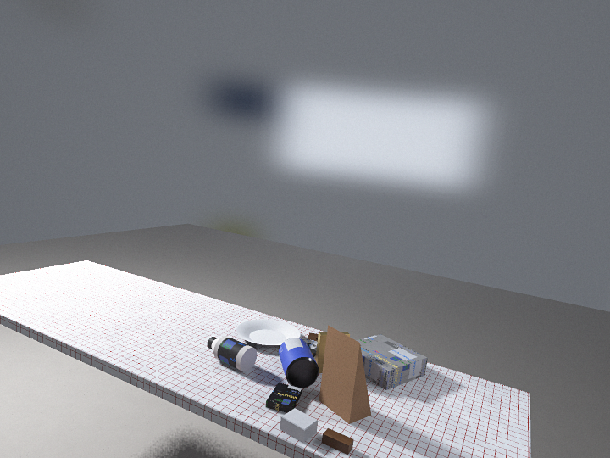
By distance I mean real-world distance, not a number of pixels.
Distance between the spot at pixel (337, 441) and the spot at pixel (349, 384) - 0.11 metres
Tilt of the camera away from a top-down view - 81°
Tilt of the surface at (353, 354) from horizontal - 89°
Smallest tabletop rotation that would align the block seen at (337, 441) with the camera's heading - 61°
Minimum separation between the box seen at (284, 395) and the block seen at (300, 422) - 0.02 metres
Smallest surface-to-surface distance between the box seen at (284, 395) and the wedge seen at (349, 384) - 0.04 metres
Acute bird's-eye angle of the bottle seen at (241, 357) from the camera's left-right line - 35°
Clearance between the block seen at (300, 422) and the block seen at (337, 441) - 0.02 metres
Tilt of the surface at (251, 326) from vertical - 66°
